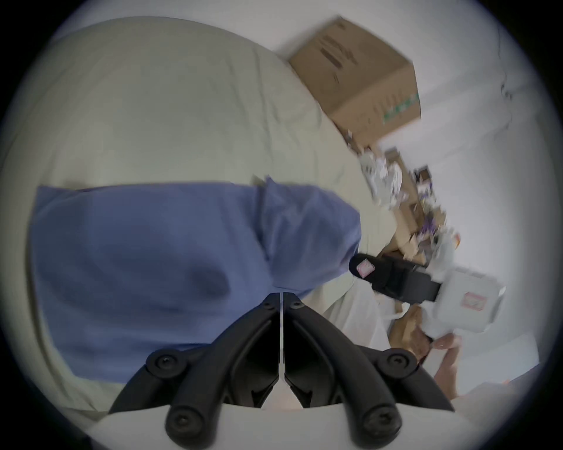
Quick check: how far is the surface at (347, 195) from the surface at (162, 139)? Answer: 43.7 cm
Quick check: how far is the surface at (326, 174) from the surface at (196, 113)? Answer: 30.4 cm
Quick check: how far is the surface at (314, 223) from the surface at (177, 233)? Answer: 16.7 cm
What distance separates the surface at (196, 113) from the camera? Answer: 18.5 cm
